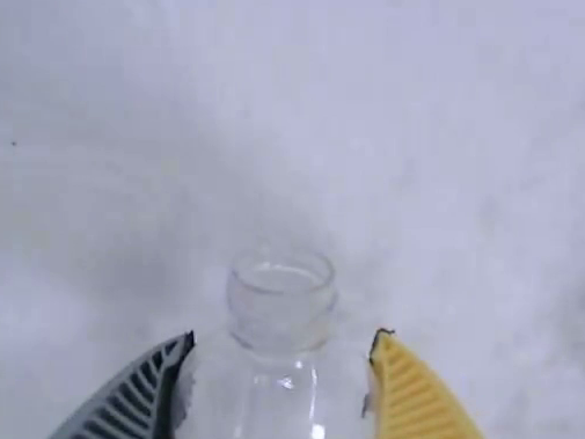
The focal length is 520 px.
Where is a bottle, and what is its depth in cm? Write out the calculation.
Location: (275, 417)
Edge pixels: (174, 396), (373, 396)
Size in the image = 373 − 174 = 199 px
True size ≈ 5.1 cm
Distance = focal length × true size ÷ size in the image = 520 × 5.1 ÷ 199 = 13.3 cm
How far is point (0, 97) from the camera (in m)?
0.125
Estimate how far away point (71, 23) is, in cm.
12.0
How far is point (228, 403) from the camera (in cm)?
13.3
